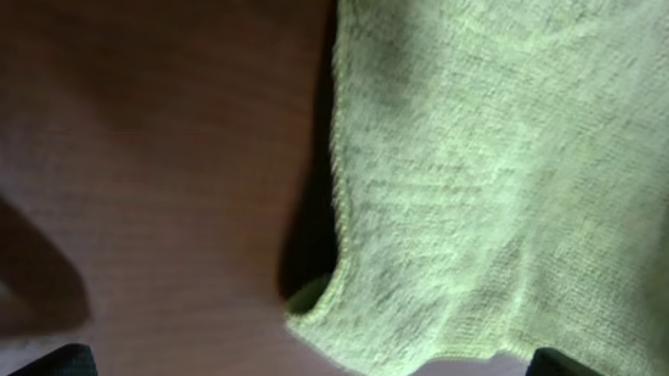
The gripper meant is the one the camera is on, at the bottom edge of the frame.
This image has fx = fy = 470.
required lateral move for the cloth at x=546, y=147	Right
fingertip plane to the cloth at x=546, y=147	11cm
